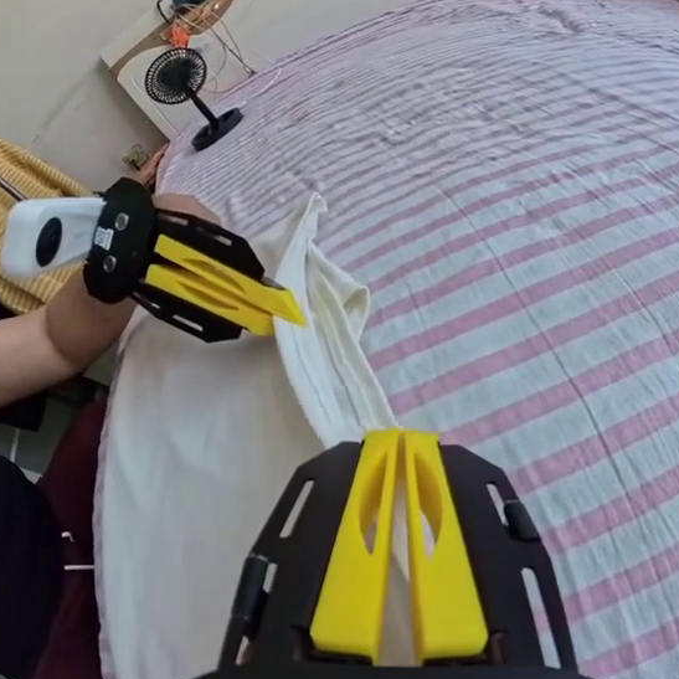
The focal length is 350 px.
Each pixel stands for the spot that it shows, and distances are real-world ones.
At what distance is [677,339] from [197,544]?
1.332 ft

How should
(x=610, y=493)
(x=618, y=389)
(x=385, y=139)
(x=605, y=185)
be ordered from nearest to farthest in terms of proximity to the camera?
(x=610, y=493) < (x=618, y=389) < (x=605, y=185) < (x=385, y=139)

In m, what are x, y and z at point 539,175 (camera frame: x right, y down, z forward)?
(0.193, -0.182, 0.312)

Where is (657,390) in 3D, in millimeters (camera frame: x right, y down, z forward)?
(199, 19, 160)

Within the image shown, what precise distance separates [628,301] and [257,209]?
21.09 inches

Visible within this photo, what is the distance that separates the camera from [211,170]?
859 millimetres

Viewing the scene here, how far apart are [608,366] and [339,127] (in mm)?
626

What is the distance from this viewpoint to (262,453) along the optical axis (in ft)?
0.87

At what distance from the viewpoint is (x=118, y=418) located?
0.41m

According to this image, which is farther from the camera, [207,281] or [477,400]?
[207,281]

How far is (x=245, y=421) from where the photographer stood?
29.4 cm

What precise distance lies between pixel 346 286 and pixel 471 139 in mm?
296

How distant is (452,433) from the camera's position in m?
0.21

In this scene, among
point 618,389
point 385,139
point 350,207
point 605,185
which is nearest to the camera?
point 618,389

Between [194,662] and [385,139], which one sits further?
[385,139]

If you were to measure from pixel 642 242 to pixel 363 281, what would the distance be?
0.815ft

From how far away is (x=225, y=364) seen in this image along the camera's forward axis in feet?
1.15

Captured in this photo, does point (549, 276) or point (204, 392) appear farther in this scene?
point (204, 392)

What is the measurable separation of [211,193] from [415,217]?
0.58 metres

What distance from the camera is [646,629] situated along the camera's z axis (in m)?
0.09

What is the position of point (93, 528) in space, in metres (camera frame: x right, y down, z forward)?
(-0.357, 0.228, 0.376)

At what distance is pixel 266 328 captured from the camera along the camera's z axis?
28.3 centimetres

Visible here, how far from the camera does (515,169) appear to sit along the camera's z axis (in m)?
0.33
